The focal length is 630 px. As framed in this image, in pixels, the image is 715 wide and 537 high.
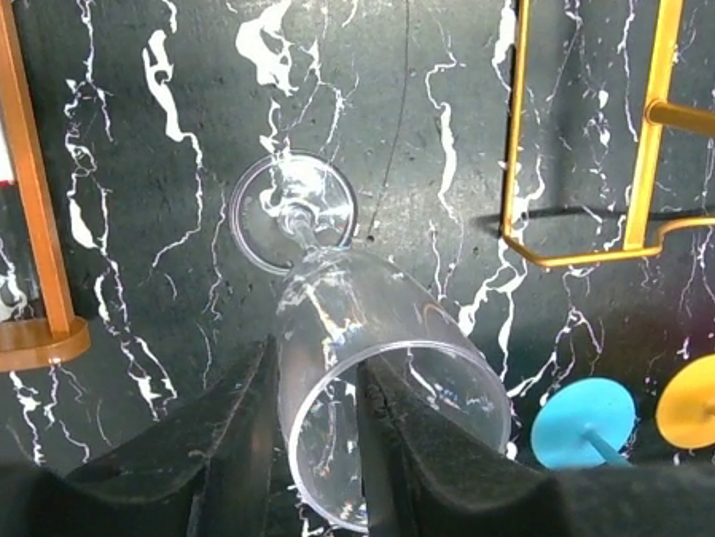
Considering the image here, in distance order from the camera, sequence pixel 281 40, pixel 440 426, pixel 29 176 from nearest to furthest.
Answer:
pixel 440 426, pixel 29 176, pixel 281 40

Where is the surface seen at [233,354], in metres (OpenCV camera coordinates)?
(-0.072, 0.050, 0.356)

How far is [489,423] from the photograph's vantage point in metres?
0.15

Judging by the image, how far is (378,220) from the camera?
0.35 m

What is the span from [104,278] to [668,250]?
0.34m

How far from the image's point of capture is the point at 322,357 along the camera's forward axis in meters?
0.14

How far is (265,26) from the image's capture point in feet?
0.99

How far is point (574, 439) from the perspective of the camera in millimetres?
431

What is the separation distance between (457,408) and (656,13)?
0.767 feet

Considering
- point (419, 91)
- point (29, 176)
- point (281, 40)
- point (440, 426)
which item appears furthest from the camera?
point (419, 91)

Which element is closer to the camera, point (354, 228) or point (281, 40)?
point (281, 40)

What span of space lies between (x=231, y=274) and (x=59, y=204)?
3.74 inches

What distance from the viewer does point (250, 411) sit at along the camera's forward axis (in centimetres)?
10.3

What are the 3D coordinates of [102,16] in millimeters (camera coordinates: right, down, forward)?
(-119, -117, 285)

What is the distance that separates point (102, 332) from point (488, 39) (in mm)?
258

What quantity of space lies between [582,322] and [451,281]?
0.10m

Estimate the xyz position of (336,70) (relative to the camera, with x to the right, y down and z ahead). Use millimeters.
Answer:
(-11, -100, 317)

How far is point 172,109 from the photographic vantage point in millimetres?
305

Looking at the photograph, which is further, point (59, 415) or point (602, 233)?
point (602, 233)

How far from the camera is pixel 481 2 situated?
321 millimetres

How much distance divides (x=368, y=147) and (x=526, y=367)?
17.7cm

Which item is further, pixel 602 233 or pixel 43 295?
pixel 602 233

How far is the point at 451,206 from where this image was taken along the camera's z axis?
0.35 m
